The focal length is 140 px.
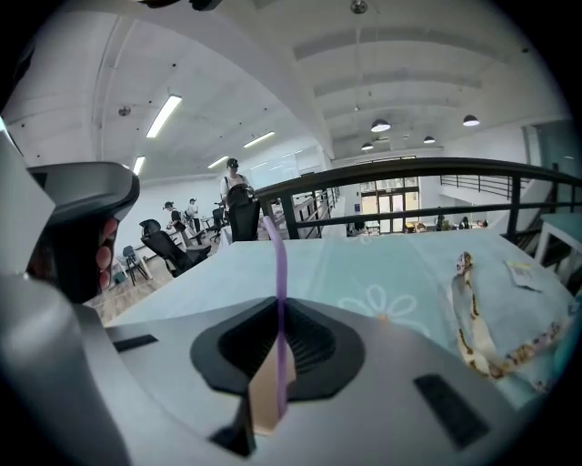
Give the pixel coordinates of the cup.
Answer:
[263,390]

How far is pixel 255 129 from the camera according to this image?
421.3 cm

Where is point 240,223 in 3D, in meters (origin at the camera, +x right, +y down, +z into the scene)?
(-0.340, -0.071, 1.009)

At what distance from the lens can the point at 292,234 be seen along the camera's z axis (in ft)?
2.514

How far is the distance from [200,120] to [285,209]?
14.235 feet

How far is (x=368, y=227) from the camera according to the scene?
670.5 cm

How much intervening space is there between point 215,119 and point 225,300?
473.4cm

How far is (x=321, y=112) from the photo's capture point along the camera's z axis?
3.499 metres

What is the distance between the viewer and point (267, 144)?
15.383 feet

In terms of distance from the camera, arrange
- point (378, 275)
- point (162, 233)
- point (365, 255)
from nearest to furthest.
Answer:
1. point (378, 275)
2. point (365, 255)
3. point (162, 233)

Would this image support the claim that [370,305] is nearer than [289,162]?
Yes

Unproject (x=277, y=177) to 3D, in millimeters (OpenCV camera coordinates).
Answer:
(-301, -2184, 5154)

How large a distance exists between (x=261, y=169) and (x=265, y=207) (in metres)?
5.130

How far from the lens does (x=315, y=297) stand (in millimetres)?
269

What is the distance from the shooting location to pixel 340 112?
11.648 ft

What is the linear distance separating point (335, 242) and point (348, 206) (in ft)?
22.960

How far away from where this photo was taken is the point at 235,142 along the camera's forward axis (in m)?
4.737

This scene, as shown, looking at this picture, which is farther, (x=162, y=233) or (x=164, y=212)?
(x=164, y=212)

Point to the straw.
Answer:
(280, 274)
